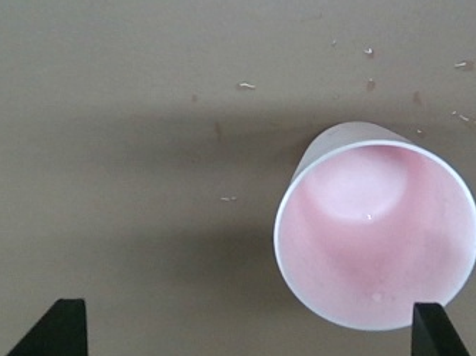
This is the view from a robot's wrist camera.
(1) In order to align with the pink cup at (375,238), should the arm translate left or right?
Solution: Right.
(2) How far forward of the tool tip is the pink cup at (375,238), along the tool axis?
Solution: 4.3 inches.
